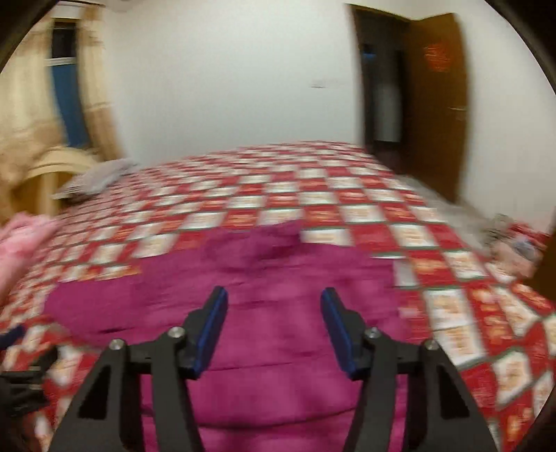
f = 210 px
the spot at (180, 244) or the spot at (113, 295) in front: the spot at (113, 295)
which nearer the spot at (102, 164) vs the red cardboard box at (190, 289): not in view
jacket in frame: yes
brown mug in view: no
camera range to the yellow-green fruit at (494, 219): no yellow-green fruit visible
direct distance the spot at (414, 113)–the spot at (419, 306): 2.56 m
